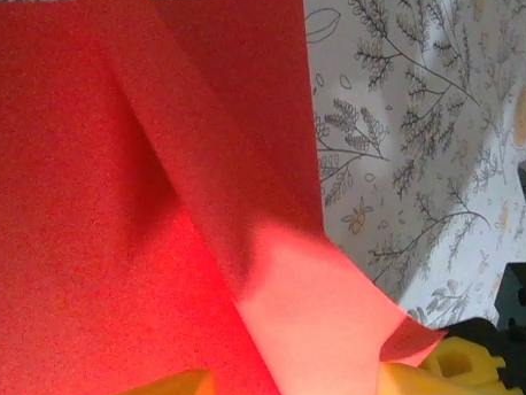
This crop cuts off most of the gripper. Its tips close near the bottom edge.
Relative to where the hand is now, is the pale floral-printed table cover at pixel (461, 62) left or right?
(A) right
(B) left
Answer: (A) right
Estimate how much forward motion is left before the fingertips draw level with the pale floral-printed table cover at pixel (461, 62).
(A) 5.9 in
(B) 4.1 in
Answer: (A) 5.9 in
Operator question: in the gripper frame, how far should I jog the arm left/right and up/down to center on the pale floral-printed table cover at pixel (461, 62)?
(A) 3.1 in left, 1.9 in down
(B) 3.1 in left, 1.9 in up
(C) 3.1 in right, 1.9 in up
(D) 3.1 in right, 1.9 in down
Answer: (C) 3.1 in right, 1.9 in up
